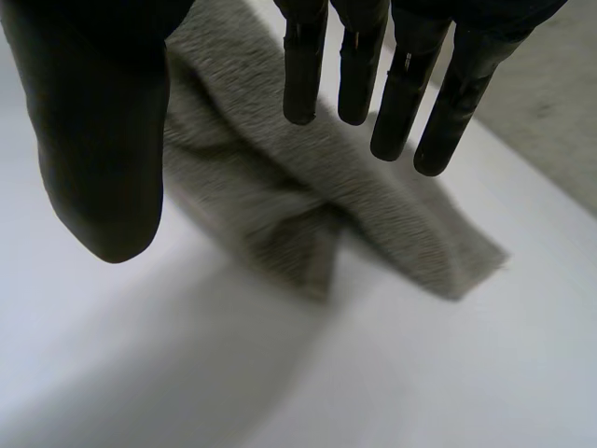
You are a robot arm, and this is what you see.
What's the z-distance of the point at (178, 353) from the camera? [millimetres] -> I'd say 173 millimetres.
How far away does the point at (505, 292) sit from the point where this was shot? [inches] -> It's 13 inches away.
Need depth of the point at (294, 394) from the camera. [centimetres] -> It's 18 centimetres away.
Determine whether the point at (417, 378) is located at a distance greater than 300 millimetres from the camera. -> No
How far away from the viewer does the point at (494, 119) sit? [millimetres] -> 623 millimetres from the camera.
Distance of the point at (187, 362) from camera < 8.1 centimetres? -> No
